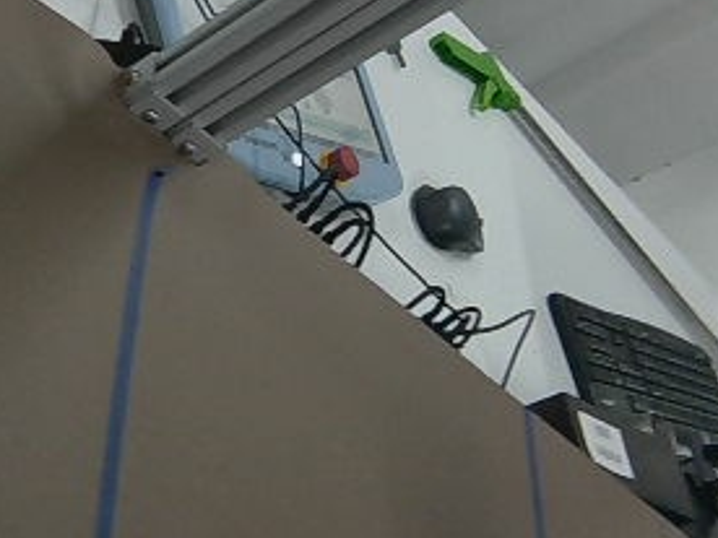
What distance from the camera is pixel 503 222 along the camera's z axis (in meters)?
1.37

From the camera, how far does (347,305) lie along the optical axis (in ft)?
2.64

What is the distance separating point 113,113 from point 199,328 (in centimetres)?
13.2

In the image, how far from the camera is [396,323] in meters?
0.85

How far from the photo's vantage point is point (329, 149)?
40.83 inches

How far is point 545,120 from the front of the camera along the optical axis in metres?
1.64

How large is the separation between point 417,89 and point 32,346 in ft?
2.76

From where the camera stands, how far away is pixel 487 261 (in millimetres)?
1293

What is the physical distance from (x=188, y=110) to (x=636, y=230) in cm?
115.2

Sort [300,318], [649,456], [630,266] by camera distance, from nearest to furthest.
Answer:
[300,318]
[649,456]
[630,266]

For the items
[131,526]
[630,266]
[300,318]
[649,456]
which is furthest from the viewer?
[630,266]

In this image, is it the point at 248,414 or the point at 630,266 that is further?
the point at 630,266

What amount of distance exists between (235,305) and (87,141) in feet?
0.42

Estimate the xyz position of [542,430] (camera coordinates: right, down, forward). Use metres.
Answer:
(0.139, 0.124, 0.970)

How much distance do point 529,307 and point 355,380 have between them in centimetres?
58.3

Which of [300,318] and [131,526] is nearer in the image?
[131,526]

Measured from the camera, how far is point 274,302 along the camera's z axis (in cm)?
73.6

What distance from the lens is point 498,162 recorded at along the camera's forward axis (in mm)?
1433

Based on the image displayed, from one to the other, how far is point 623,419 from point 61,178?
2.472 ft

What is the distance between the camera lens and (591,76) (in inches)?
107.91

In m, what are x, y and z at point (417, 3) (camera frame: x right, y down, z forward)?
(0.030, -0.138, 0.634)

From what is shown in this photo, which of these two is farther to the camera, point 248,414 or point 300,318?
point 300,318

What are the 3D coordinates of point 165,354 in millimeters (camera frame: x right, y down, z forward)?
(-101, 45, 629)
